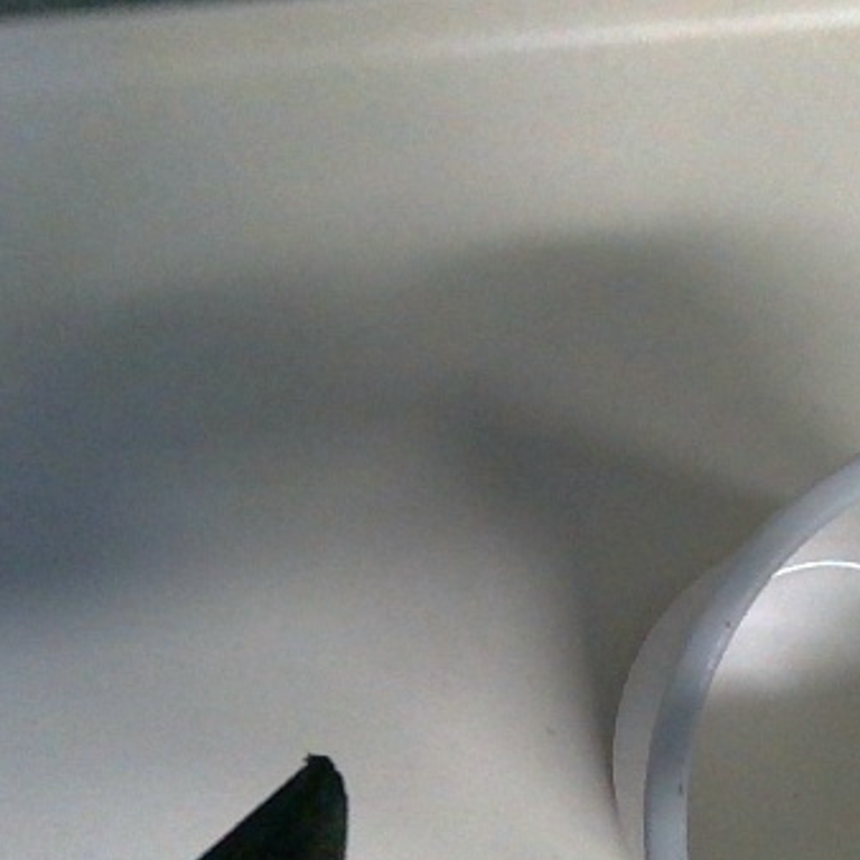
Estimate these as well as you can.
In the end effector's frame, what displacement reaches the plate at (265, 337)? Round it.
Left by 3 inches / up by 1 inch / forward by 4 inches

